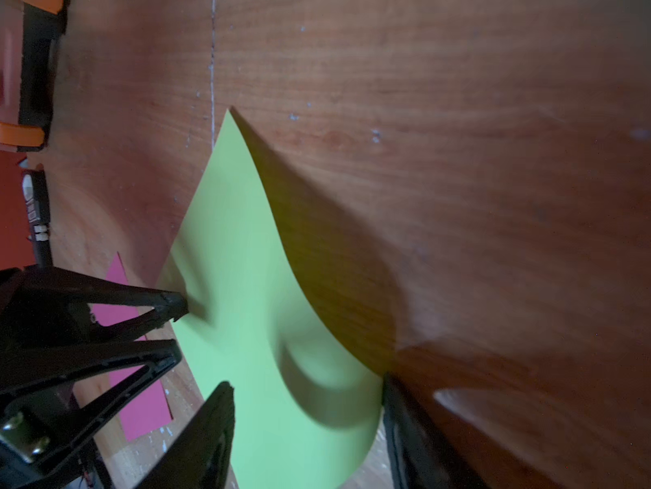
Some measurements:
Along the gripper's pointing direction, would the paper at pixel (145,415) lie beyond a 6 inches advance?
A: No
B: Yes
A
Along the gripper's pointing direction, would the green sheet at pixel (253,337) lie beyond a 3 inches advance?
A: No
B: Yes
A
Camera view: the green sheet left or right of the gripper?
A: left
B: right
A
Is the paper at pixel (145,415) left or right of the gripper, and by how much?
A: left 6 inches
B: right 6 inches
A
